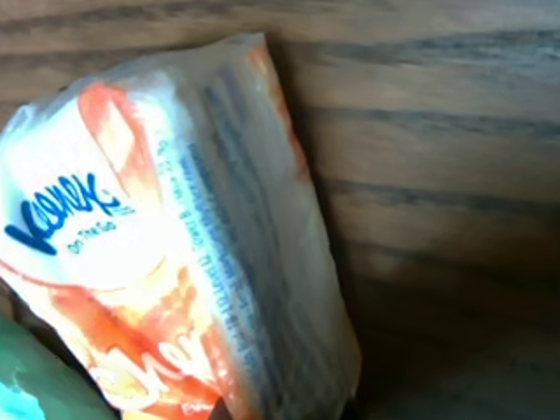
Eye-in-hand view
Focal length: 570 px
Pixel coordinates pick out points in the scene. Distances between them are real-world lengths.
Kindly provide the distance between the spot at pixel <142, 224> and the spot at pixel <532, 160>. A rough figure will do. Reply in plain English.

Taking depth into account, the spot at pixel <142, 224> and the spot at pixel <532, 160> are 5 centimeters apart.

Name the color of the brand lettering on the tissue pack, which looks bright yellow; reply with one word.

Blue

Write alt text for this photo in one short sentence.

A pack of Kleenex On The Go tissues lies on a wood-grain surface.

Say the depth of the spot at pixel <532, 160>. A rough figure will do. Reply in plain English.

The camera sees the spot at pixel <532, 160> at a depth of 6 centimeters.

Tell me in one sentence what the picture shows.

A close-up shows a plastic-wrapped Kleenex pack with an orange and white design on a brown wood-grain surface, with part of a green object at the lower left.

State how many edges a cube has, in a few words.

Twelve edges

